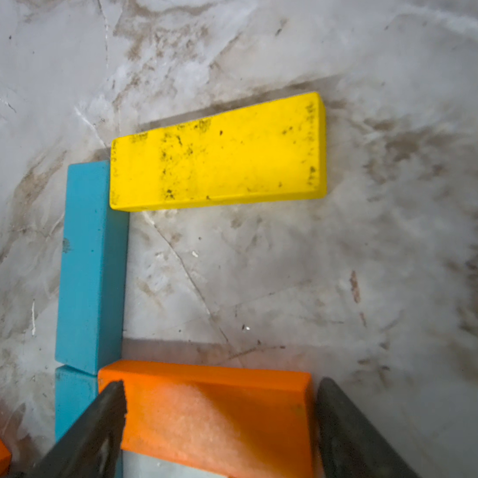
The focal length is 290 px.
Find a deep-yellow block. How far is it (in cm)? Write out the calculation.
Position in the image: (246, 155)
Opposite edges: (214, 115), (220, 204)
Span in pixels = sqrt((220 - 214)**2 + (204 - 115)**2) = 89 px
True span ~ 3.0 cm
Distance = focal length * true span / span in pixels = 290 * 3.0 / 89 = 9.8 cm
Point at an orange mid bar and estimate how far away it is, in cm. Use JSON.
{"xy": [223, 421], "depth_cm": 9.8}
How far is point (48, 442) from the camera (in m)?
0.161
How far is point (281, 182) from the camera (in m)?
0.093
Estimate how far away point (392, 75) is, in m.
0.093
